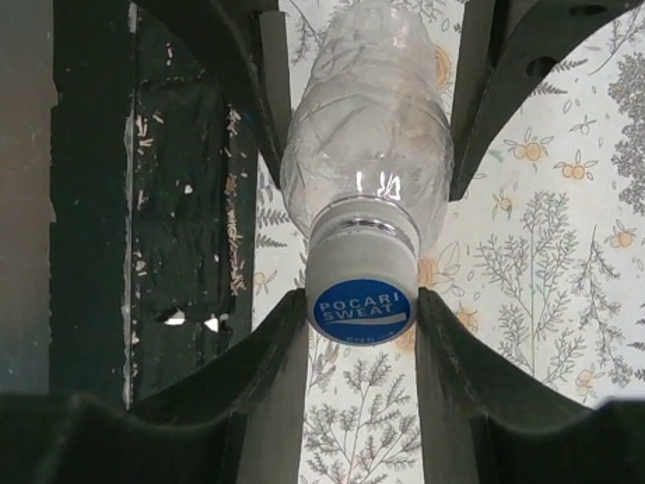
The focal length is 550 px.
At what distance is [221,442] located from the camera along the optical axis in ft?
0.183

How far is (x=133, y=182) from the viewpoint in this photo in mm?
398

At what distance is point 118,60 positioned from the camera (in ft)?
1.286

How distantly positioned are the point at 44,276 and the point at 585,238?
38.8 cm

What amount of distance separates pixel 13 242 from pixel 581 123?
0.413 metres

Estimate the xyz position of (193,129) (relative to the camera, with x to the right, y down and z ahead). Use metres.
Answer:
(-0.091, -0.080, 0.397)

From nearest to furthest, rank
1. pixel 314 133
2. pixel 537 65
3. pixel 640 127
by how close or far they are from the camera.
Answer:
pixel 537 65 → pixel 314 133 → pixel 640 127

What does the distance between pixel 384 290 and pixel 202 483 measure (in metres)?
0.085

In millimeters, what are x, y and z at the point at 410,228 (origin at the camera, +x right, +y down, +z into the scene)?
(25, -4, 154)

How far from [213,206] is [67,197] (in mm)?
100

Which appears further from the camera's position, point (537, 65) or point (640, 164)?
point (640, 164)

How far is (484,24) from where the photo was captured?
157 millimetres

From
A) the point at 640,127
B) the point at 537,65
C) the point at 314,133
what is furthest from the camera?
the point at 640,127

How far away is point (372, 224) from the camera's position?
146 millimetres

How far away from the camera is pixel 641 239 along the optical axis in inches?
15.11

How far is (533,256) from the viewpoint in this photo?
388 millimetres

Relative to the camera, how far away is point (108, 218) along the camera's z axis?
0.398 metres

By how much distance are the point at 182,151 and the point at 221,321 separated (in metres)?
0.124

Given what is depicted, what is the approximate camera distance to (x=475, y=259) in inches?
15.33

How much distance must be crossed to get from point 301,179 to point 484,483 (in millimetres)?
127

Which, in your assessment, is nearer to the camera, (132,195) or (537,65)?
(537,65)

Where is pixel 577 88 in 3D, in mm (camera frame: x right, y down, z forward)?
(184, -111, 380)
